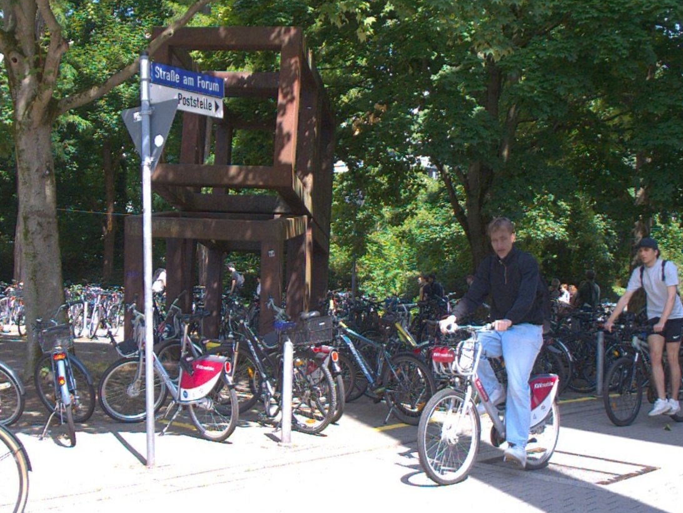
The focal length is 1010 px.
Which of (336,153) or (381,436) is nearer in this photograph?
(381,436)

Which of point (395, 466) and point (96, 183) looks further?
point (96, 183)

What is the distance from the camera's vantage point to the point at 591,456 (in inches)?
345

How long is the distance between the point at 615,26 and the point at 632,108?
59.4 inches

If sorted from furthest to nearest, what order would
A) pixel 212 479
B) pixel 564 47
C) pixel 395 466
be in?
pixel 564 47
pixel 395 466
pixel 212 479

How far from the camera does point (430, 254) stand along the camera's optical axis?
4047 cm

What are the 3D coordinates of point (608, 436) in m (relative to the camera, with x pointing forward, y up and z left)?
(9.88, -1.64, -2.55)

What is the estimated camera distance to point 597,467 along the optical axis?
821 cm

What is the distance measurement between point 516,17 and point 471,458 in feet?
13.3

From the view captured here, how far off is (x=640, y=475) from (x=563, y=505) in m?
1.27

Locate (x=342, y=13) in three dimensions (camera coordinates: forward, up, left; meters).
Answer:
(8.61, 1.96, 0.00)

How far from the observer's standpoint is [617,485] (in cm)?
749

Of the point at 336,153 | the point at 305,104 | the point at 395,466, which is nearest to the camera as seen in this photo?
the point at 395,466

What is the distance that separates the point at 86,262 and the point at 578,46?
33.8m

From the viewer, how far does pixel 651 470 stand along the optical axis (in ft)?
26.8

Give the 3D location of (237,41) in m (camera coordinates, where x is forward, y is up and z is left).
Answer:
(14.46, 2.93, 1.49)

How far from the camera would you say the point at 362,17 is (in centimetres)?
873

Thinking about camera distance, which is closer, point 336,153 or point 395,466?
point 395,466

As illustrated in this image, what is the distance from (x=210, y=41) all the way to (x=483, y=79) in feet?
13.9

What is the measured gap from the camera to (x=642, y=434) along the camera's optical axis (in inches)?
404

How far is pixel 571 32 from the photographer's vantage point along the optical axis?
43.9 ft

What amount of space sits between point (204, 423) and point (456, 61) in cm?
702

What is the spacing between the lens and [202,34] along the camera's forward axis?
14.5 m
